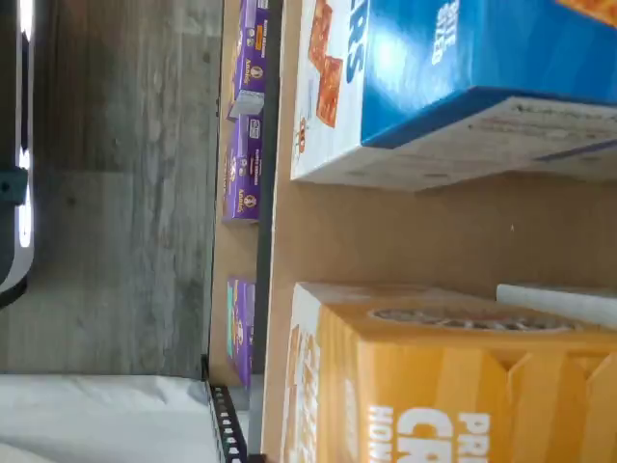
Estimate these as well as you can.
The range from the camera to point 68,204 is 97.8 centimeters.
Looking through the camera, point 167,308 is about 101.4 centimeters away.
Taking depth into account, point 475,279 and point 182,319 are 75.7 centimeters apart.
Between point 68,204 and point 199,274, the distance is 24.3 centimeters.
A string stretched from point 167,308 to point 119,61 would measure 43.0 centimeters.
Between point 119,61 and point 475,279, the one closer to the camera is point 475,279.
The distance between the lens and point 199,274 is 102.7 centimeters.
